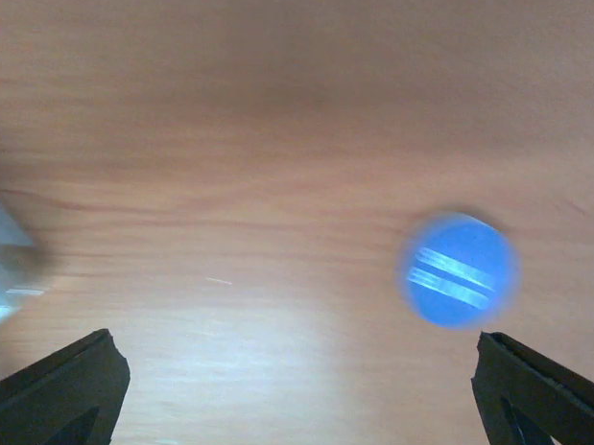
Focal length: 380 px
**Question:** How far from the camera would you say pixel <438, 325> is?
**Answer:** about 0.175 m

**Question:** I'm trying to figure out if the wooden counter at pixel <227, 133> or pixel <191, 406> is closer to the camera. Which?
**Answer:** the wooden counter at pixel <227, 133>

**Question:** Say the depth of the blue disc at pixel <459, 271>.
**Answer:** about 0.160 m

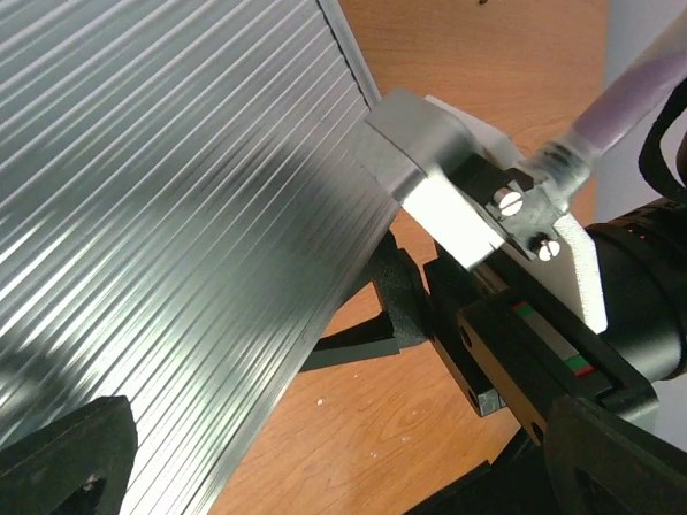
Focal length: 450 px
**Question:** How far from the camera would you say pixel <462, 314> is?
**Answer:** about 0.142 m

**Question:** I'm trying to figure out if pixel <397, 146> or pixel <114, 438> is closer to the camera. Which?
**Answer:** pixel <114, 438>

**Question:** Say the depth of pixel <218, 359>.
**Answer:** about 0.132 m

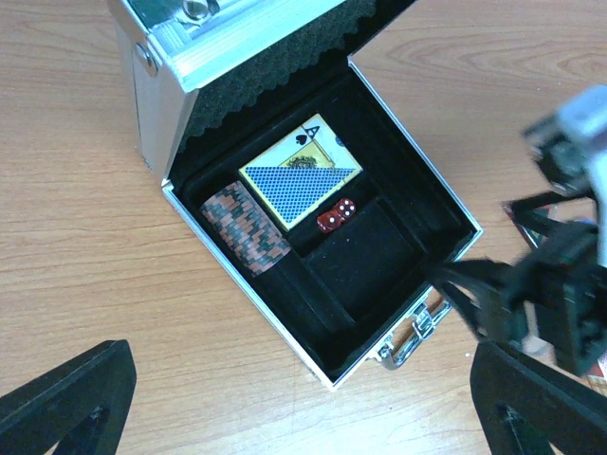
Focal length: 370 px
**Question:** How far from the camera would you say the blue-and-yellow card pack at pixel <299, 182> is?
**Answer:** about 0.315 m

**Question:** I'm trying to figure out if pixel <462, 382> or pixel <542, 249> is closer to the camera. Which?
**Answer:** pixel <542, 249>

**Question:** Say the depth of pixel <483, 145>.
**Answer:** about 0.407 m

